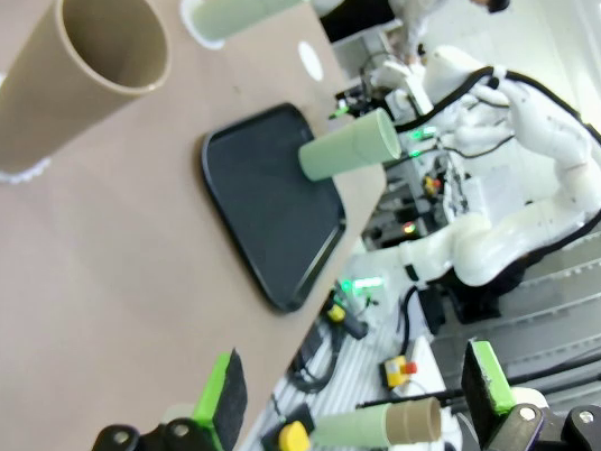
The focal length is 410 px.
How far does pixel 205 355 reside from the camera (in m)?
0.405

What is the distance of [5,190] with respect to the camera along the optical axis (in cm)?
26.3

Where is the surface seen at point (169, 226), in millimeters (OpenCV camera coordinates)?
(-136, 1, 415)

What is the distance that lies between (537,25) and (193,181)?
502.2cm

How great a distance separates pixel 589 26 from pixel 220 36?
412.2cm

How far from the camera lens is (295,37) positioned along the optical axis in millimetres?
868

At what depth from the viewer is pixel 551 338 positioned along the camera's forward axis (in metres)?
3.208

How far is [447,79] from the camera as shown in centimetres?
79.6

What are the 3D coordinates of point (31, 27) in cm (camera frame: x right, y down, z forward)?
(-26.1, -18.8, 30.1)

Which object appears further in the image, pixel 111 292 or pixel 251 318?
pixel 251 318

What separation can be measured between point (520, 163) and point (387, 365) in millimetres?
3805

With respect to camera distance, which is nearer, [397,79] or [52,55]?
[52,55]

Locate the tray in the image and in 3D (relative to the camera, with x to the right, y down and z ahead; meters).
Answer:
[265, 211], at (-0.050, -0.020, 0.575)

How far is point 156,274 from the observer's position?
383mm

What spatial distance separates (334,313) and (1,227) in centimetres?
75.9

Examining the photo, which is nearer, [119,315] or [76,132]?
[76,132]

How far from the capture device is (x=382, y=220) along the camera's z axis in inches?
105.83

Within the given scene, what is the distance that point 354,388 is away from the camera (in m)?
0.964
